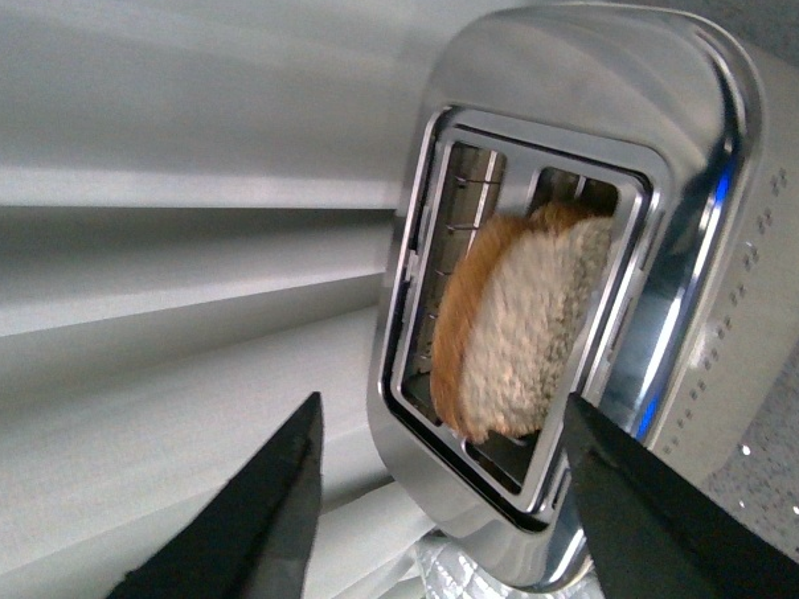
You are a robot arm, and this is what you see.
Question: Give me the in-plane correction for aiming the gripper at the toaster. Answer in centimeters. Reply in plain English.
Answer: 8.5 centimetres to the right and 0.2 centimetres up in the gripper's own frame.

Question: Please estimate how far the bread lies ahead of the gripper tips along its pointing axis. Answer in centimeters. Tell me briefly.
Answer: The bread: 9.3 centimetres.

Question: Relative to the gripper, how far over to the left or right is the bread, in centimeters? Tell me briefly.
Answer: For the bread: 4.2 centimetres to the right.

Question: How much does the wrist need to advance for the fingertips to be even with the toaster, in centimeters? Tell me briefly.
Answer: It's 8.0 centimetres.

